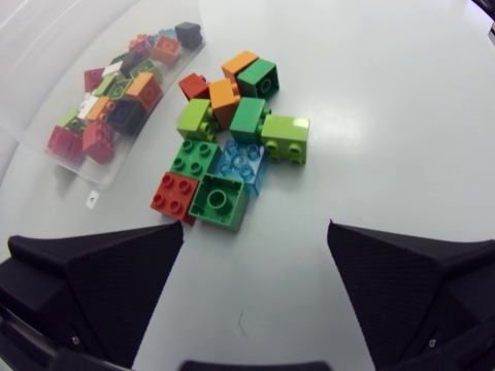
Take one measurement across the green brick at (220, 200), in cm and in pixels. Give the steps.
True size ≈ 3.3 cm
Opposite edges: (213, 223), (227, 179)
Size in pixels = √((227 - 213)² + (223 - 179)²) = 46 px
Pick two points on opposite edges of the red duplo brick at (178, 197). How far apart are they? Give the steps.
True size ≈ 3.0 cm
Opposite edges: (171, 216), (186, 177)
Size in pixels = √((186 - 171)² + (216 - 177)²) = 42 px
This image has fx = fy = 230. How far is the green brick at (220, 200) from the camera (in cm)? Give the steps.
Depth = focal length · true size / size in pixels = 230 · 3.3 / 46 = 16.5 cm
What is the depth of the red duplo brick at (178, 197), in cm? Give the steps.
Depth = focal length · true size / size in pixels = 230 · 3.0 / 42 = 16.4 cm
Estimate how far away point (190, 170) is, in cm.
16.9
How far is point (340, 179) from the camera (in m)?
0.166
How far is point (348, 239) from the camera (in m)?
0.084
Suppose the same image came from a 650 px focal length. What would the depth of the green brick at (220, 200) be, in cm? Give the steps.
Depth = focal length · true size / size in pixels = 650 · 3.3 / 46 = 46.6 cm
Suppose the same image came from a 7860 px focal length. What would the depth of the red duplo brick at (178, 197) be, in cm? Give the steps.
Depth = focal length · true size / size in pixels = 7860 · 3.0 / 42 = 561.4 cm
